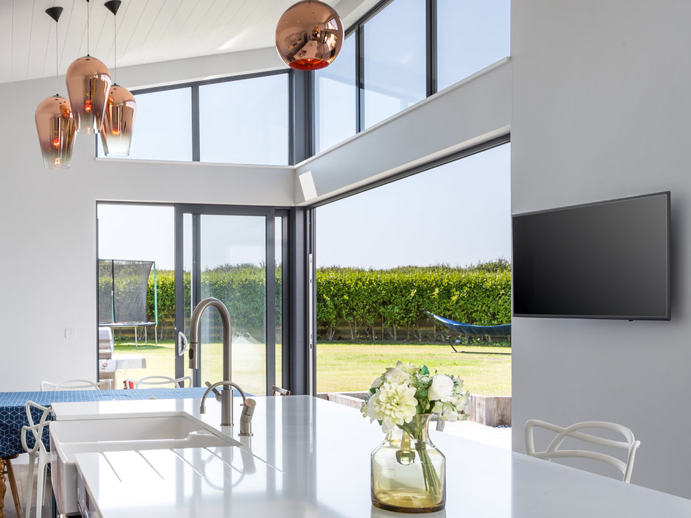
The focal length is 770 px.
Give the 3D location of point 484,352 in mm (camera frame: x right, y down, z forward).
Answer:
(944, 690, 5726)

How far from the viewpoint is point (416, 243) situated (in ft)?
19.5

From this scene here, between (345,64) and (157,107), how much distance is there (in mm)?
1673

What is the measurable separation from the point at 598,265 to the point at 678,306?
39cm

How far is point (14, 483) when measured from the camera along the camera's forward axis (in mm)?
3938

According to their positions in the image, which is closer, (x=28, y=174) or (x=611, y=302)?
(x=611, y=302)

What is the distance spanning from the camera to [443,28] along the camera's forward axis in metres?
5.07

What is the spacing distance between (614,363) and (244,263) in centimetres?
399

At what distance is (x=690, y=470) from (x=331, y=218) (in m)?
4.06

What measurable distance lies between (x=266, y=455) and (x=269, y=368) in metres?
5.01

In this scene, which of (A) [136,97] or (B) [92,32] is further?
(A) [136,97]

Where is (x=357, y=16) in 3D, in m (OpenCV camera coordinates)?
(0.03, -1.86, 6.23)

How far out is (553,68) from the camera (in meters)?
3.96

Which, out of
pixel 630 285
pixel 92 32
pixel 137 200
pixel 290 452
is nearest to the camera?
pixel 290 452

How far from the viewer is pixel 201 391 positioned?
17.0ft

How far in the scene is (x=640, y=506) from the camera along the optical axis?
1601 millimetres

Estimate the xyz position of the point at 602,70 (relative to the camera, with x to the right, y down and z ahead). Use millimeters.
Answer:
(1071, -804, 3689)

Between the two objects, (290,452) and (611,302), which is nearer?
(290,452)

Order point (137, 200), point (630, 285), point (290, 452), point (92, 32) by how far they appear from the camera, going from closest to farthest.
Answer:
point (290, 452)
point (630, 285)
point (92, 32)
point (137, 200)

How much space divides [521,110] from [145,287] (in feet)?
12.1

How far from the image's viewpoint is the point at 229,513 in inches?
54.6

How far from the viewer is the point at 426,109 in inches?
198

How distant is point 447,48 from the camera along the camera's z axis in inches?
198
